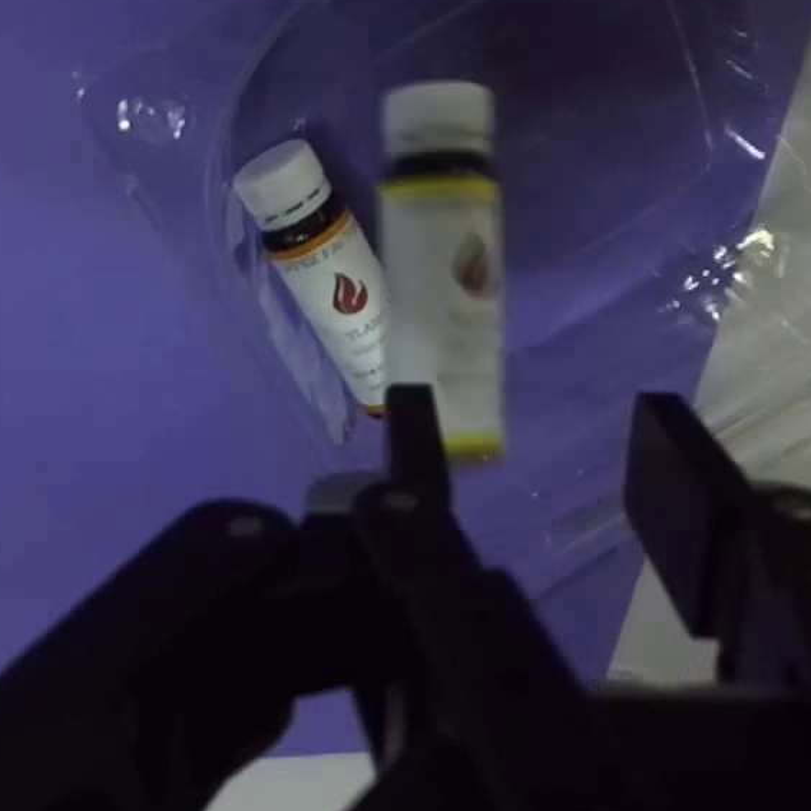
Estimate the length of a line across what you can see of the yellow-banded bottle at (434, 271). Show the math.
True size ≈ 2.7 cm
Opposite edges: (384, 271), (502, 271)
Apparent size = 502 − 384 = 118 px
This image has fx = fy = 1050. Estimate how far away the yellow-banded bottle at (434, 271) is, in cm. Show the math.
Depth = focal length × true size / apparent size = 1050 × 2.7 / 118 = 24.0 cm
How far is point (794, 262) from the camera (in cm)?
32.8
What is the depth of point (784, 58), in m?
0.30
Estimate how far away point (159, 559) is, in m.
0.11
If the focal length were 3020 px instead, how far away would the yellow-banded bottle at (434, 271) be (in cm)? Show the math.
Depth = focal length × true size / apparent size = 3020 × 2.7 / 118 = 69.1 cm
